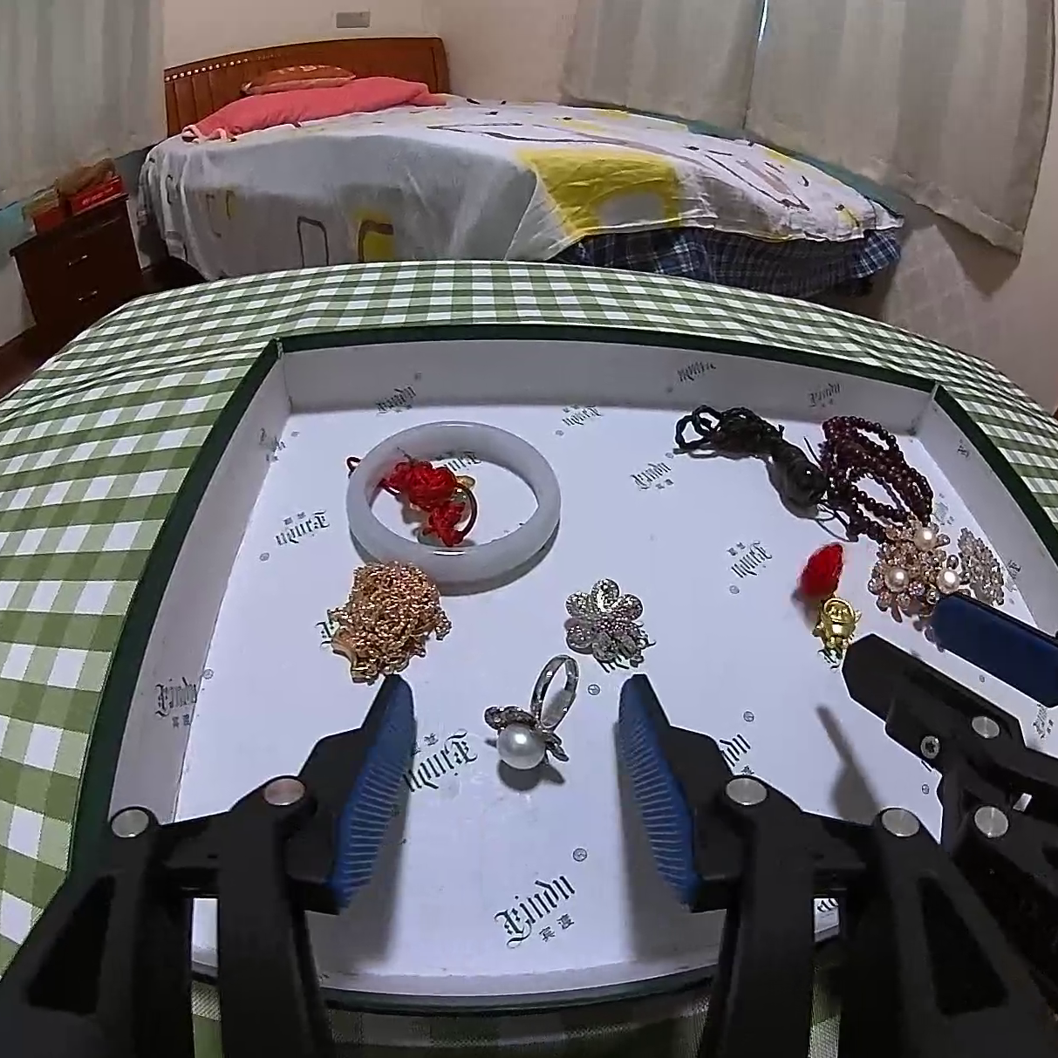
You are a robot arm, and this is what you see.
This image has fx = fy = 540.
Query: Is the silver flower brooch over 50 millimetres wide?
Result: No
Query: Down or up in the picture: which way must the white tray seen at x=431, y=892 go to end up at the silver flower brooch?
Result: Up
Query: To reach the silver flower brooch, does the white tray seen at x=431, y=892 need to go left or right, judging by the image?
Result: Right
